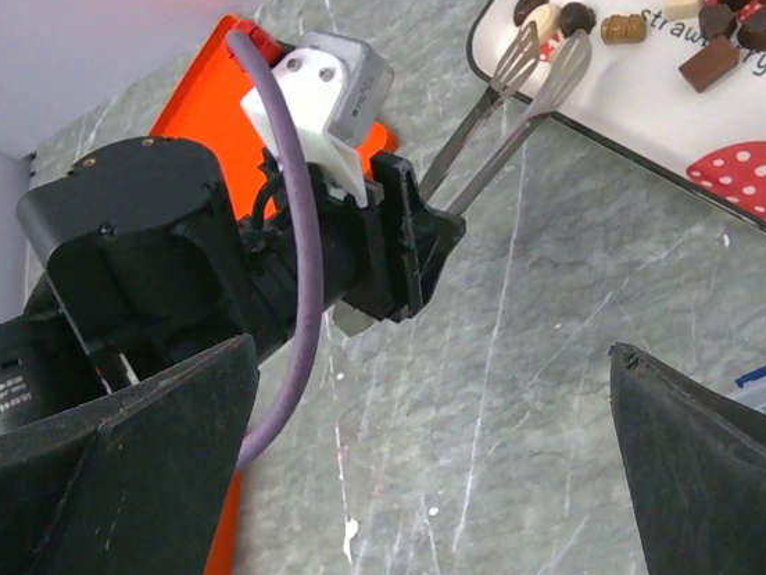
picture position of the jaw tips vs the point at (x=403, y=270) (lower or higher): lower
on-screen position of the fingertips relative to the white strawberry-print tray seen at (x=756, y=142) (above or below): below
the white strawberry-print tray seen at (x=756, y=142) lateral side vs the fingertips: right
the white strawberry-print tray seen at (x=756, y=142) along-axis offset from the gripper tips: 249 mm
